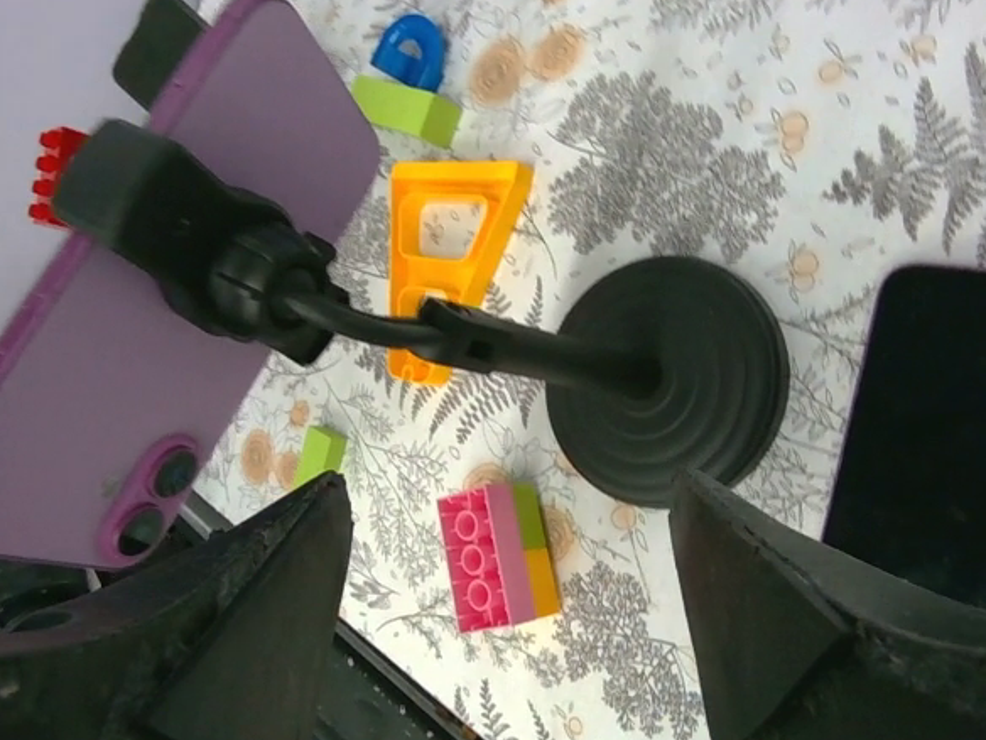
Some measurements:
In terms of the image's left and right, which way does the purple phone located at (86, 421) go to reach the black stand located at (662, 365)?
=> right
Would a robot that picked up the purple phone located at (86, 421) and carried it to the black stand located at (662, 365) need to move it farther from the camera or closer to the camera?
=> farther
